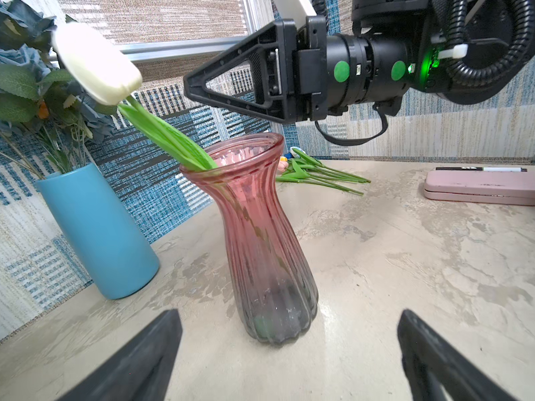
Q: What left-right shift would put the TCP in line with the vase @ (x=266, y=242)? (Unit: centimetres) Leave out the unit. Count right as positive.
A: -1.8
Q: How far forward until the jaws are level with the vase @ (x=266, y=242)? (Unit: centimetres) Leave out the unit.
A: 11.7
